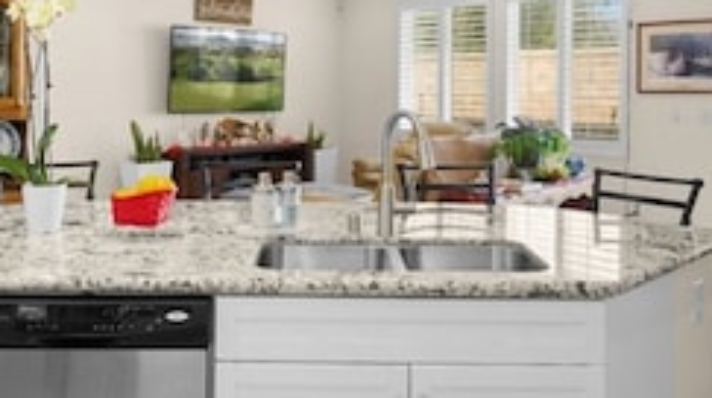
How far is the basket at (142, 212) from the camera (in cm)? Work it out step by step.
Edge pixels: (110, 210), (173, 206)
True size ≈ 19.3 cm
Size in the image = √((173 - 110)² + (210 - 206)²) = 63 px
Focal length ≈ 800 px
Depth = focal length × true size / size in the image = 800 × 19.3 / 63 = 245.1 cm
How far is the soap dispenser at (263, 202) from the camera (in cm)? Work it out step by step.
Edge pixels: (264, 171), (264, 232)
True size ≈ 19.5 cm
Size in the image = 232 - 171 = 61 px
Depth = focal length × true size / size in the image = 800 × 19.5 / 61 = 255.7 cm
